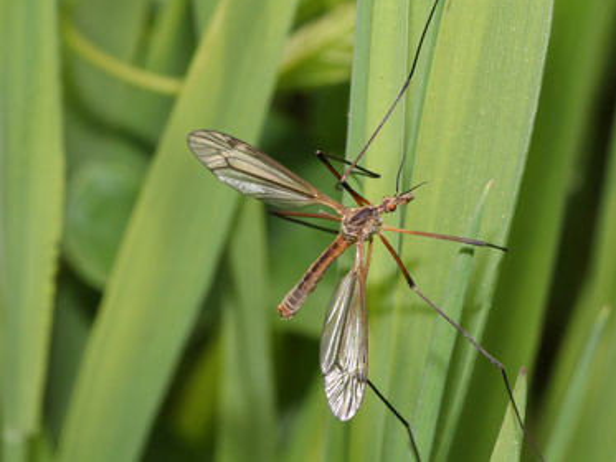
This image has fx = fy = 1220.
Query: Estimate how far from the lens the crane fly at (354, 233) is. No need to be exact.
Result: 12 cm.
